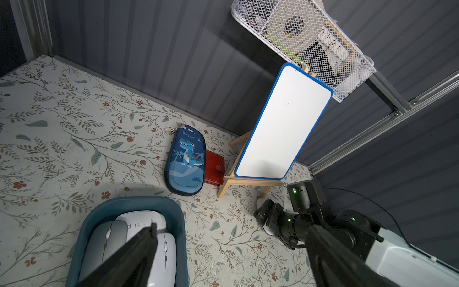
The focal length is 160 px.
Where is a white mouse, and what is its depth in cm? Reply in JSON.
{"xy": [139, 219], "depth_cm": 32.2}
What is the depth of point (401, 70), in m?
0.547
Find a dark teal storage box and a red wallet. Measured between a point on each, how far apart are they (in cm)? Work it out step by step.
Dark teal storage box: pixel (115, 206), depth ≈ 30.1 cm
Red wallet: pixel (214, 174), depth ≈ 49.8 cm
Difference in the image plane ≈ 16.8 cm
Depth difference = 49.8 − 30.1 = 19.7 cm
Distance = √(difference in the image plane² + depth difference²) = √(16.8² + 19.7²) = 25.9 cm
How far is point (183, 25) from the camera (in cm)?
44.6
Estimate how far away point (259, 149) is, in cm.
43.9
